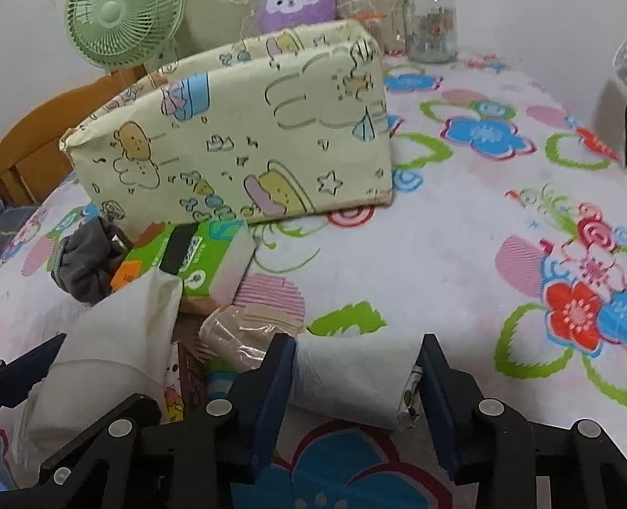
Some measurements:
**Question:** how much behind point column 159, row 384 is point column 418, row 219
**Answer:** roughly 0.072 m

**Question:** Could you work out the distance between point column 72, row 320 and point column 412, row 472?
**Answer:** roughly 0.228 m

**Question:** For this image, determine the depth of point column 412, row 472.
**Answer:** roughly 0.096 m

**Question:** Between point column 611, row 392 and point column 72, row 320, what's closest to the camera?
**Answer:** point column 611, row 392

